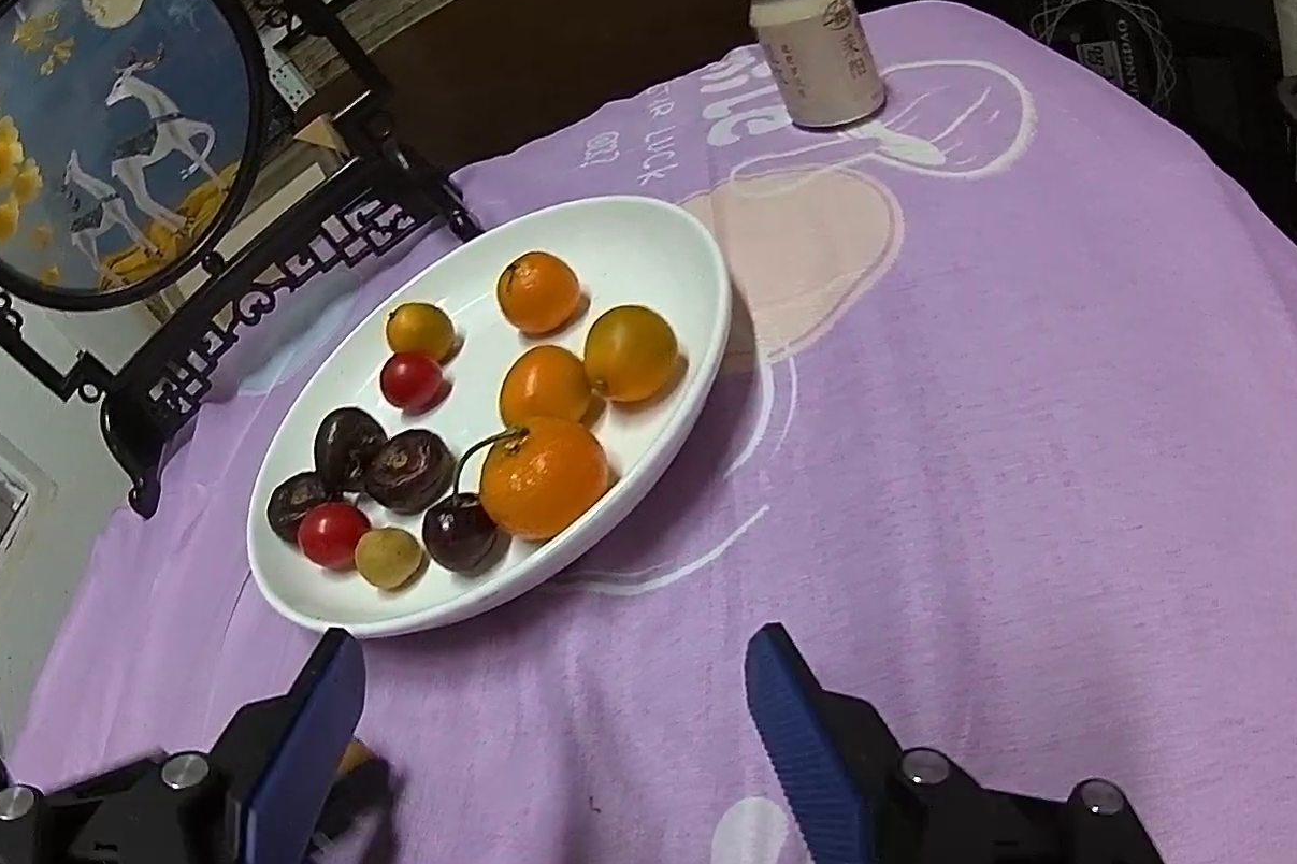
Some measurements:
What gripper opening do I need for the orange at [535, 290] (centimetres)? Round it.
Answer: About 4 centimetres.
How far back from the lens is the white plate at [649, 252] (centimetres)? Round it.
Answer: That's 30 centimetres.
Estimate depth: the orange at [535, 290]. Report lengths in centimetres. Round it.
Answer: 30 centimetres, roughly.
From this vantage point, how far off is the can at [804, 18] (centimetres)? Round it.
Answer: 28 centimetres from the camera.
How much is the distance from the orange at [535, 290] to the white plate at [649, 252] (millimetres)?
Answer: About 58 millimetres apart.
